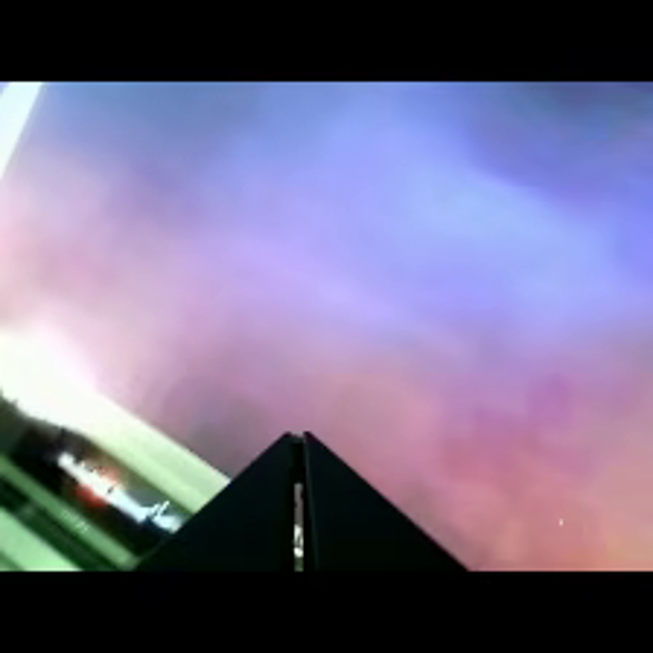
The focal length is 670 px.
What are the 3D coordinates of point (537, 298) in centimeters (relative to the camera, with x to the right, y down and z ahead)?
(14.3, -3.6, 37.5)

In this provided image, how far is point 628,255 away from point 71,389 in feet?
1.226

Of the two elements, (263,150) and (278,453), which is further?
(263,150)

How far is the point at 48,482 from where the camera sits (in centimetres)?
49.6

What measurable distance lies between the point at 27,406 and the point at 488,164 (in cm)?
36.4

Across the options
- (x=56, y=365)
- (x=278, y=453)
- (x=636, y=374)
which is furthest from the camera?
(x=56, y=365)

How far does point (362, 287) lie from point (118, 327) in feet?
0.592

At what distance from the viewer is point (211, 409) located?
0.449 m

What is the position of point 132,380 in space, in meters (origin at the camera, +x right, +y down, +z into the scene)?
(-0.107, 0.012, 0.472)

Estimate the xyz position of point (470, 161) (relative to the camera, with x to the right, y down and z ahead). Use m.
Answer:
(0.109, -0.117, 0.390)

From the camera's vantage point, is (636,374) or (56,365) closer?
(636,374)

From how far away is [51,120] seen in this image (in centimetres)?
49.3

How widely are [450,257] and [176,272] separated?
0.183m

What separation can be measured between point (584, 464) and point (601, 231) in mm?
128

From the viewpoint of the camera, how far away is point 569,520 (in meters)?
0.368

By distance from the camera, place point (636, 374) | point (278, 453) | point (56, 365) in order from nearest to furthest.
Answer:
1. point (278, 453)
2. point (636, 374)
3. point (56, 365)

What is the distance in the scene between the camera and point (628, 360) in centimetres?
36.2

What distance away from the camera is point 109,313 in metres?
0.478

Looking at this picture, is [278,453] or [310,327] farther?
[310,327]

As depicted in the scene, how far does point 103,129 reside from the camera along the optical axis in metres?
0.478

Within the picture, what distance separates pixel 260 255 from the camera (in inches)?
17.09

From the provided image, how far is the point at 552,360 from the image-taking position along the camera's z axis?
373 mm

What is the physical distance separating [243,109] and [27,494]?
12.55 inches
